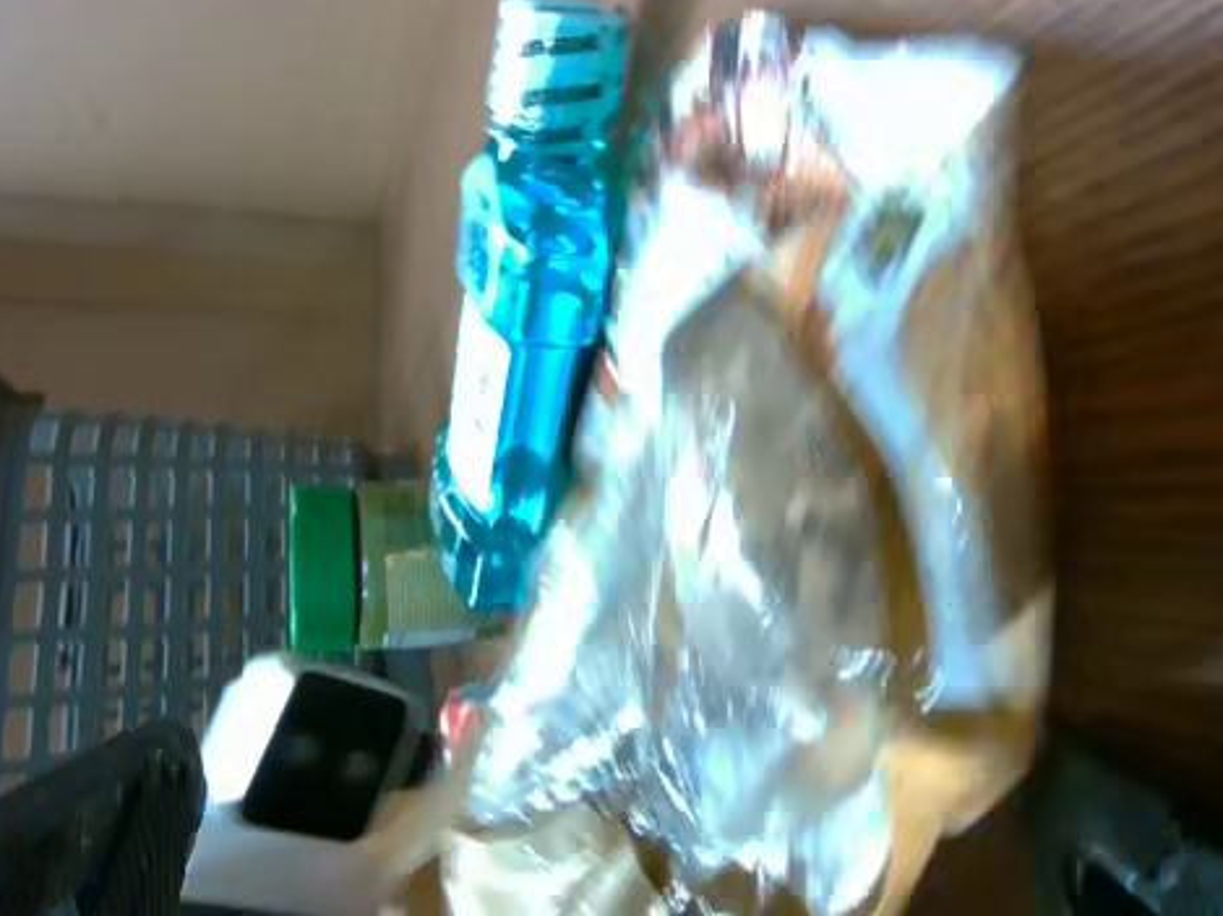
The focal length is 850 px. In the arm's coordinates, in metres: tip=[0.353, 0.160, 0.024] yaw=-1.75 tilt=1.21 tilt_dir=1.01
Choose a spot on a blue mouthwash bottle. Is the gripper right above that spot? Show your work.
Blue mouthwash bottle: at (533, 241)
Spot straight below the gripper: (770, 726)
Gap right in the image ≈ -0.115 m
Gap up in the image ≈ 0.076 m
Image right, in the arm's axes = (cos(yaw), sin(yaw)) = (cos(-1.75), sin(-1.75)) = (-0.178, -0.984)
Image up, in the arm's axes = (-sin(yaw), cos(yaw)) = (0.984, -0.178)
Move = gap right × image right + gap up × image up = -0.115 × (-0.178, -0.984) + 0.076 × (0.984, -0.178) = (0.095, 0.100) m
Target = tip + move = (0.353, 0.160) + (0.095, 0.100) = (0.448, 0.260) m
Length of the move = √(0.095² + 0.100²) = 0.138 m
Lined up (within 0.02 m)? 0.138 ≥ 0.02, so no
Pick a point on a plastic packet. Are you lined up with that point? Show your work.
Plastic packet: at (807, 249)
Spot straight below the gripper: (770, 726)
Gap right in the image ≈ -0.006 m, ignoring height (the point only appears right of the landing spot because of the viewpoint)
Gap up in the image ≈ 0.058 m
Image right, in the arm's axes = (cos(yaw), sin(yaw)) = (cos(-1.75), sin(-1.75)) = (-0.178, -0.984)
Image up, in the arm's axes = (-sin(yaw), cos(yaw)) = (0.984, -0.178)
Move = gap right × image right + gap up × image up = -0.006 × (-0.178, -0.984) + 0.058 × (0.984, -0.178) = (0.058, -0.004) m
Target = tip + move = (0.353, 0.160) + (0.058, -0.004) = (0.411, 0.156) m
Length of the move = √(0.058² + (-0.004)²) = 0.058 m
Lined up (within 0.02 m)? 0.058 ≥ 0.02, so no
